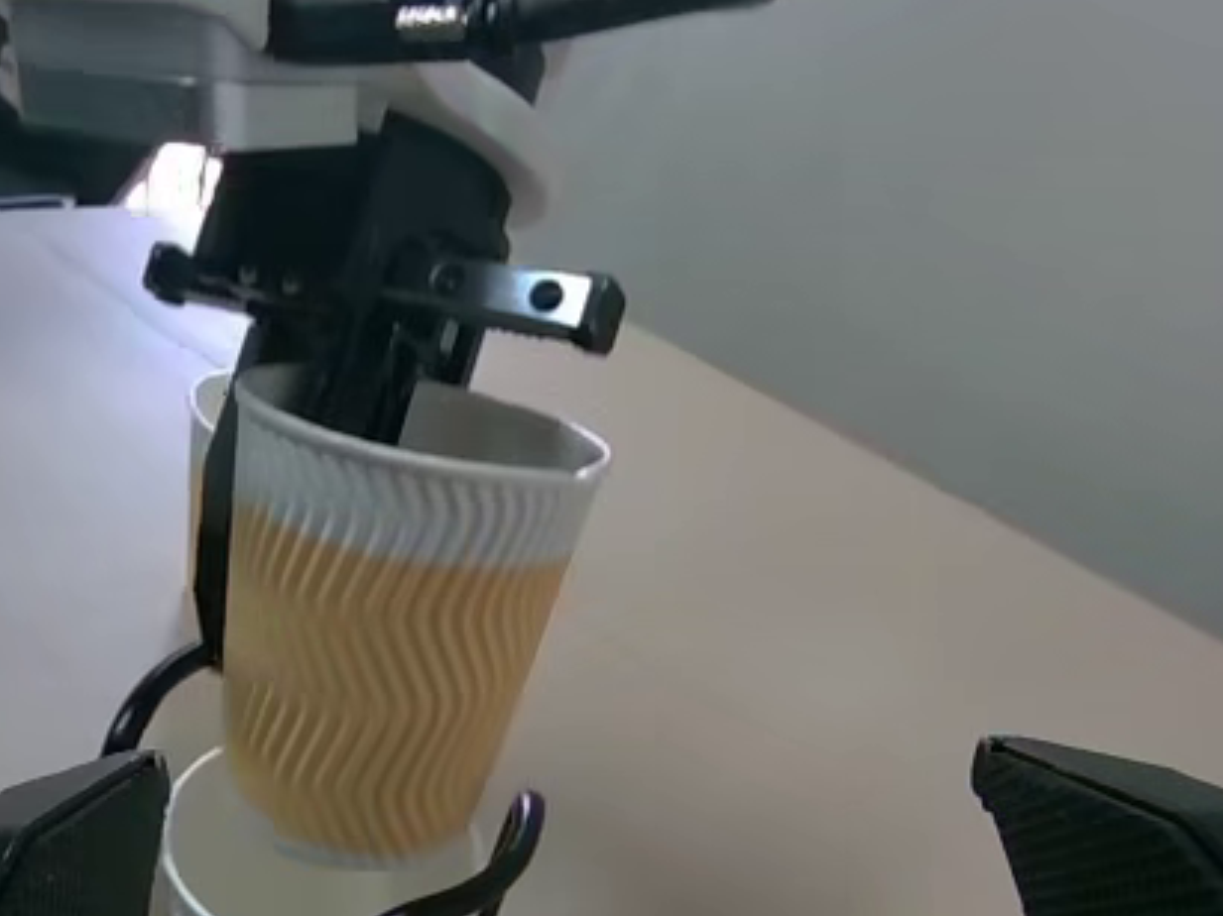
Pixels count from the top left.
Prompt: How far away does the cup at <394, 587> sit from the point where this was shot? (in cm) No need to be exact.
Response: 20 cm

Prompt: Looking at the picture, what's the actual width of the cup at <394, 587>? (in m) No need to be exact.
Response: 0.06 m

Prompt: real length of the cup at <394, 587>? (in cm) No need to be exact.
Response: 10 cm

